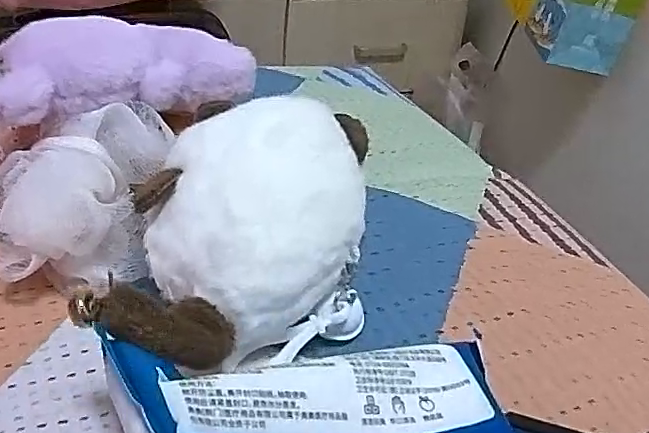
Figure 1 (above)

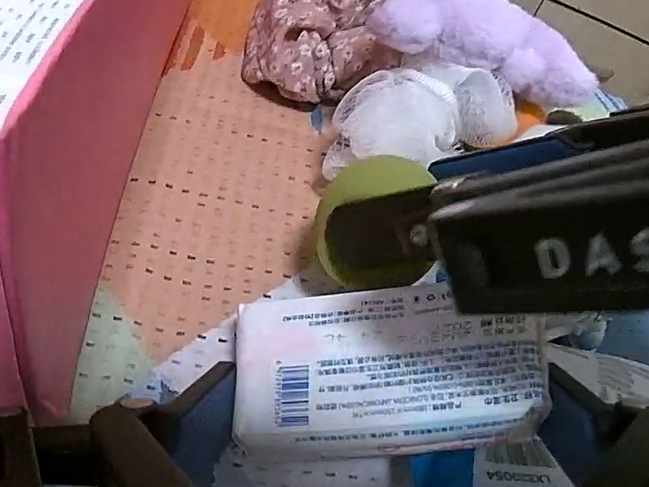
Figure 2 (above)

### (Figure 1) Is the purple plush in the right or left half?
left

